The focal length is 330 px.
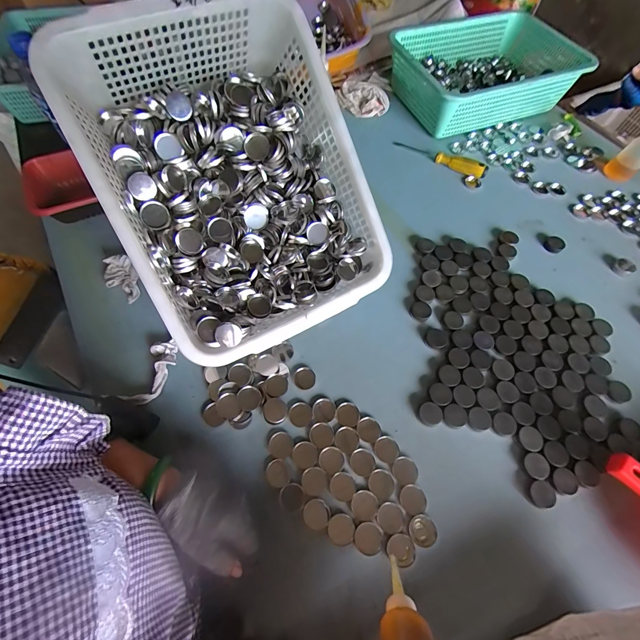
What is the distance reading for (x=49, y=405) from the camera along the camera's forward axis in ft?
0.720

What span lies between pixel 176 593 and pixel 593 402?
587 millimetres

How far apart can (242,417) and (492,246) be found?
0.550 m

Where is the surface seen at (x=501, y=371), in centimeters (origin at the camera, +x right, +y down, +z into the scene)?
(27.8, 7.8, 52.2)

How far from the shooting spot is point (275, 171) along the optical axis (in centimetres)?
48.6

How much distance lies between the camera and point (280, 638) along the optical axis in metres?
0.369

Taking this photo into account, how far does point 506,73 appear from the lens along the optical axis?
0.864 metres

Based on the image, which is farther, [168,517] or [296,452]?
[296,452]

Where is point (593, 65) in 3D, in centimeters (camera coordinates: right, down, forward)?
(59.0, -55.1, 73.5)

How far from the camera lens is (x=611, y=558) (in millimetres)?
430

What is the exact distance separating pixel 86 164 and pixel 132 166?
63mm

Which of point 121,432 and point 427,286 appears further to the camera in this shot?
point 427,286

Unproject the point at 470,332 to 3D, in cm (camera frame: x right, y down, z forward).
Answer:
(24.3, 2.0, 54.9)

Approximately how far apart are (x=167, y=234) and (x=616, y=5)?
2249mm

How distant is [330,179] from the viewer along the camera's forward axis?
0.517m

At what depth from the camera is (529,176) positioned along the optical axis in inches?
29.13

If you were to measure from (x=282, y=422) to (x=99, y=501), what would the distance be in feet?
0.843

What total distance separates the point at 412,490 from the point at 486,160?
706mm

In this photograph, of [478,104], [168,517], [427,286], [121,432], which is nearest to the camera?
[168,517]

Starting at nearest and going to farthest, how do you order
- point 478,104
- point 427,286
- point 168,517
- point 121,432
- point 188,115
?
1. point 168,517
2. point 121,432
3. point 188,115
4. point 427,286
5. point 478,104

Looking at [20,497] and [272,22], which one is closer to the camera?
[20,497]

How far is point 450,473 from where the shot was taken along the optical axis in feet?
1.508

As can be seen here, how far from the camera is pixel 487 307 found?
0.574 metres
